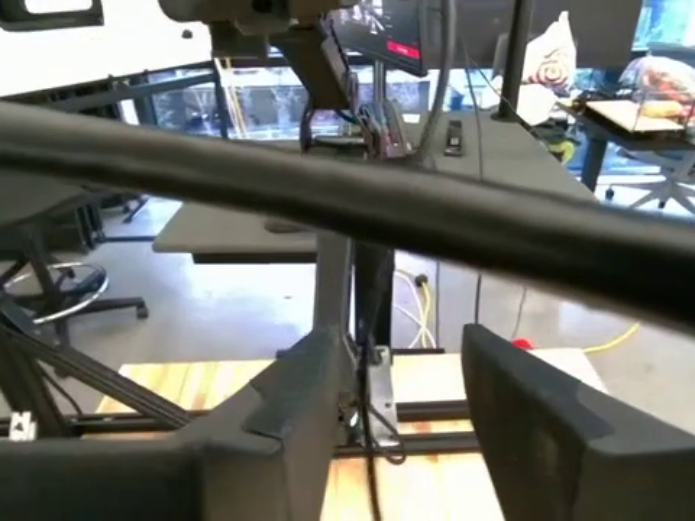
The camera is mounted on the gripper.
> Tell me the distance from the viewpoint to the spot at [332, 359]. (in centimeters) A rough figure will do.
~9cm
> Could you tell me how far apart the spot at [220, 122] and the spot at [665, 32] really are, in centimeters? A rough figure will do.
~294cm
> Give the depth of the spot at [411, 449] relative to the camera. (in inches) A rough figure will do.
~24in
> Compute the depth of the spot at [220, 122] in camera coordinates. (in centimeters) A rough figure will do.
~307cm
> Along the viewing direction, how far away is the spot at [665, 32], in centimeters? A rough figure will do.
~294cm
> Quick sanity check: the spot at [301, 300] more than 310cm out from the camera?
no
